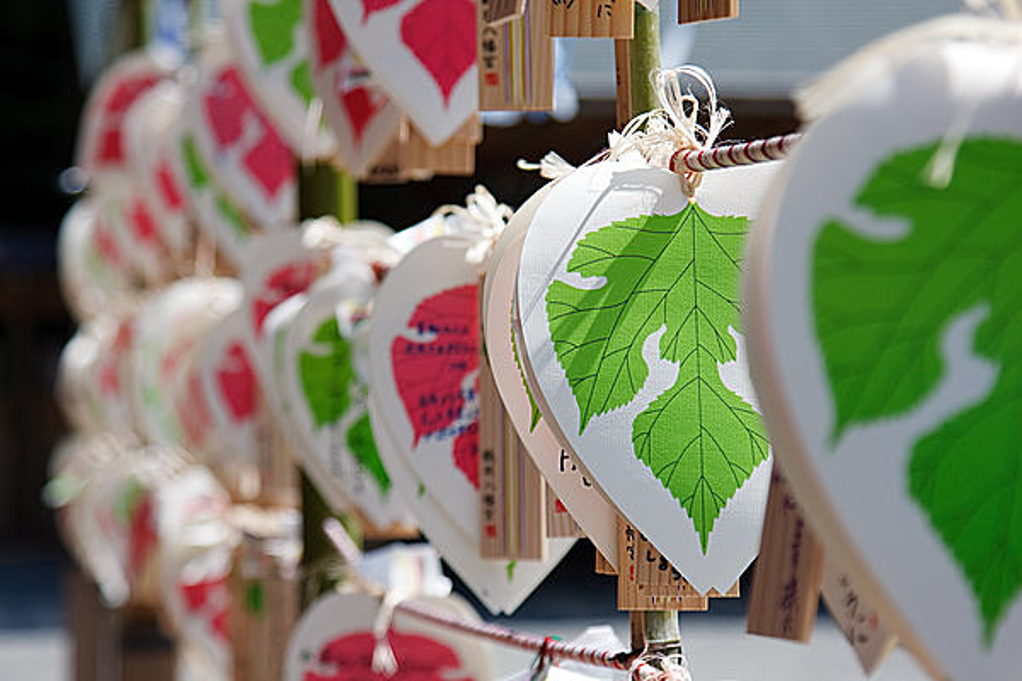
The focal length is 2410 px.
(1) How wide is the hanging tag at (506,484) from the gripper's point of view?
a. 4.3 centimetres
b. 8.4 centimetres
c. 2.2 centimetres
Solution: c
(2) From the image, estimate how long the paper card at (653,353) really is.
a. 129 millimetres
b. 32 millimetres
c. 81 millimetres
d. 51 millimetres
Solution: a
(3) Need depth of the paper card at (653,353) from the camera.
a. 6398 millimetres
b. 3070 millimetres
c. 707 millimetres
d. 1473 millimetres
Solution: c
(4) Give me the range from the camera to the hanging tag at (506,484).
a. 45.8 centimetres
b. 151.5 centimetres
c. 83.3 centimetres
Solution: c
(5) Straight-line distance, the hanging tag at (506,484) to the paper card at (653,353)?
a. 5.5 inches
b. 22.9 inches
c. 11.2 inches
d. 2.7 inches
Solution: a
